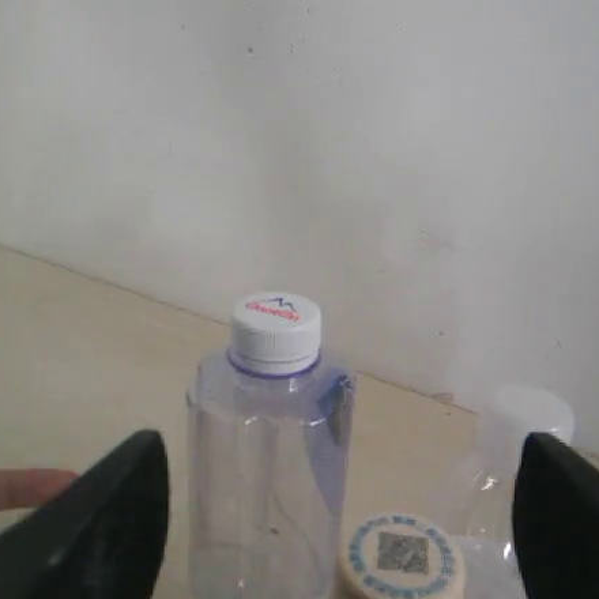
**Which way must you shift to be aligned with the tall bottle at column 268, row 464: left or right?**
Left.

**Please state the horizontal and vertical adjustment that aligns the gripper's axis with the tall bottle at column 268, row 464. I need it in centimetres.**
Left: 3 centimetres / down: 7 centimetres.

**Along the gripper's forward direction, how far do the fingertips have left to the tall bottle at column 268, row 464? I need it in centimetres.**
About 10 centimetres.

